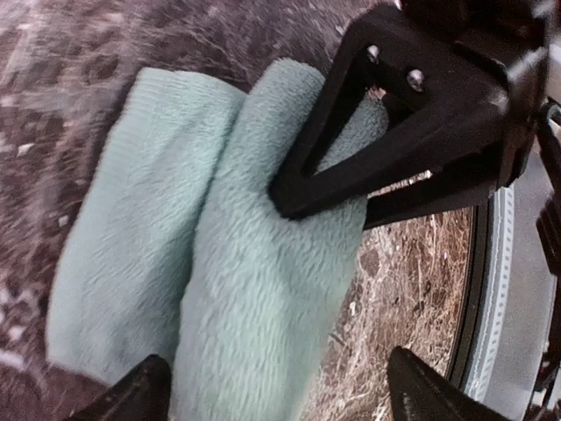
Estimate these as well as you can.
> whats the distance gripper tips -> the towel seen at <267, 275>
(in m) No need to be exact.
around 0.04 m
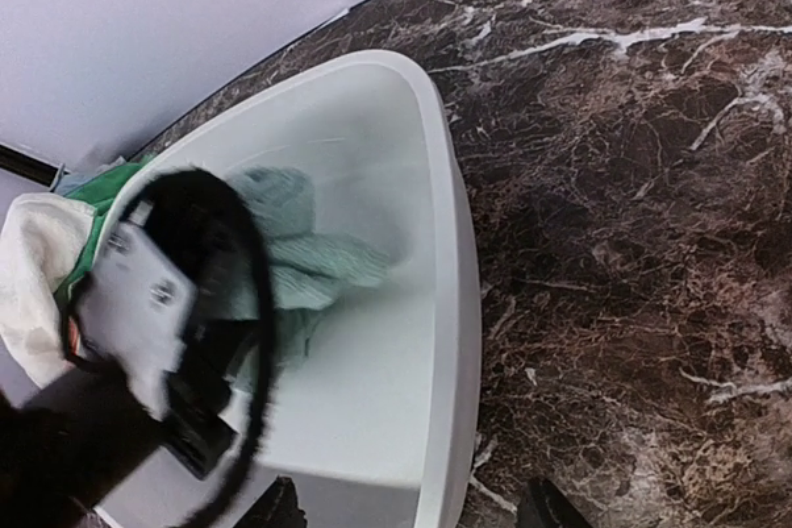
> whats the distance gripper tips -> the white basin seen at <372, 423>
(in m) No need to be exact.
around 0.15 m
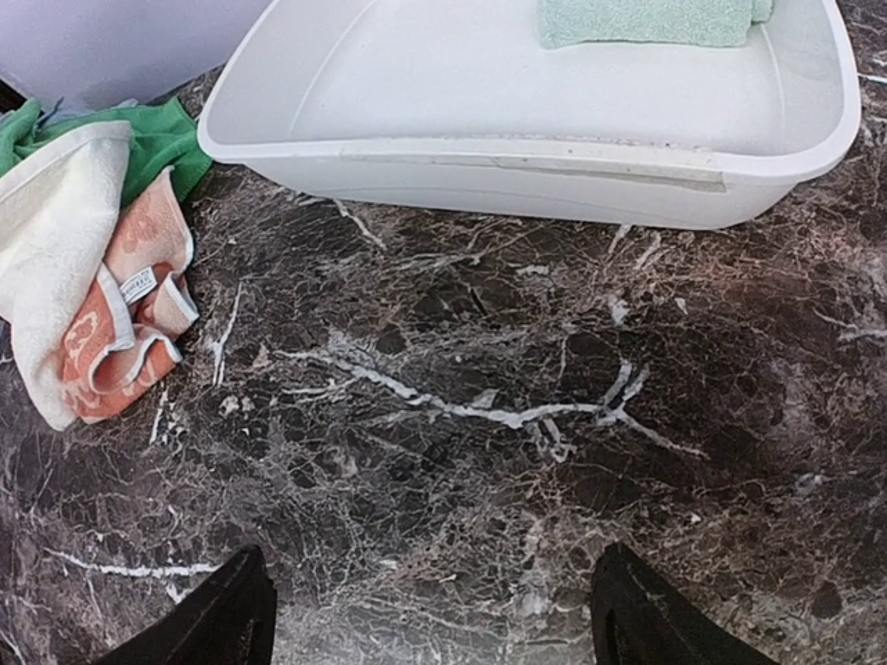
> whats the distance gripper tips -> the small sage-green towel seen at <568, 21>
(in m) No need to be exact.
around 0.30 m
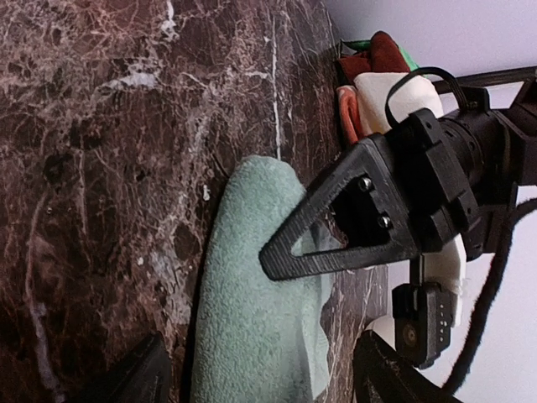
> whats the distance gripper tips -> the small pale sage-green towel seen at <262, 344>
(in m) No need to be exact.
around 0.02 m
